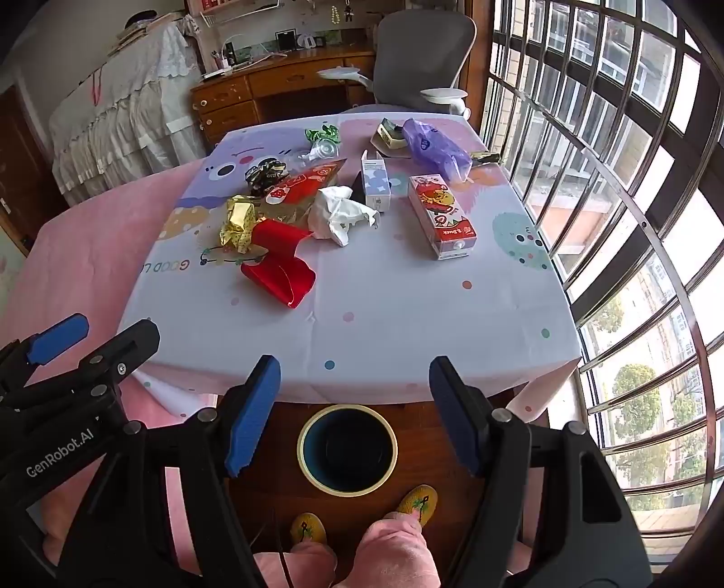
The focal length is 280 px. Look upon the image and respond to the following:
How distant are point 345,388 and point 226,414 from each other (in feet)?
0.743

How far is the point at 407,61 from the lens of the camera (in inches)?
35.79

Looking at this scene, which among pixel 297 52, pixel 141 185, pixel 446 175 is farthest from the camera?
pixel 297 52

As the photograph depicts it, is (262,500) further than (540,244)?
Yes

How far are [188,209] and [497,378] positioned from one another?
0.608 metres

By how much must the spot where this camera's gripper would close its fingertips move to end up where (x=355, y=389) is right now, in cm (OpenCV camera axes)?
(0.1, 8.0, 16.4)

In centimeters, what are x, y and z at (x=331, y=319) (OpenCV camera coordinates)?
(-2.5, 4.0, 32.4)

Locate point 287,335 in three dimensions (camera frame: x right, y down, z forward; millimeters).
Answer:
(-77, 60, 316)

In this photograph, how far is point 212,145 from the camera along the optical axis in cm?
144.1

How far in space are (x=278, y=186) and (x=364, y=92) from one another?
1166mm

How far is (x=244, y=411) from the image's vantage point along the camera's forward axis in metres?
0.082

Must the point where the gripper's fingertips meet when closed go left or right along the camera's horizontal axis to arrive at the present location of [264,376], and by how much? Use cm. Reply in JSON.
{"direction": "left", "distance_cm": 3.7}

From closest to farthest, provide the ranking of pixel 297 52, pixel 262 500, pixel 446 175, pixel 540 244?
1. pixel 540 244
2. pixel 446 175
3. pixel 262 500
4. pixel 297 52

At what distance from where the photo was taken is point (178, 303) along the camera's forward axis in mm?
355

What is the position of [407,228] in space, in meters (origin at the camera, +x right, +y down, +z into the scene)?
(0.080, -0.082, 0.397)

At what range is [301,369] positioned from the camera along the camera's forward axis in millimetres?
293

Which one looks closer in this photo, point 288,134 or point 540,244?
point 540,244

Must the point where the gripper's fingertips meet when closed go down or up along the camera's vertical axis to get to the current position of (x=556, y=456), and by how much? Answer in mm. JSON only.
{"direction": "down", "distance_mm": 19}

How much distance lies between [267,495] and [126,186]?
4.675ft

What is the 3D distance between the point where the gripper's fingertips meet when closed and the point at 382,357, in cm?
17.4

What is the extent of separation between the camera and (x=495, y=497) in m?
0.045

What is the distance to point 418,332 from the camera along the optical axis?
307 millimetres

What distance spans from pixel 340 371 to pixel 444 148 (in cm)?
40.5

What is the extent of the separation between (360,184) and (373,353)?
0.286m

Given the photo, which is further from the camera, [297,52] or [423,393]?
[297,52]

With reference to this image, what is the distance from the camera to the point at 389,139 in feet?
1.681

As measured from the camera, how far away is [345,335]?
0.312m
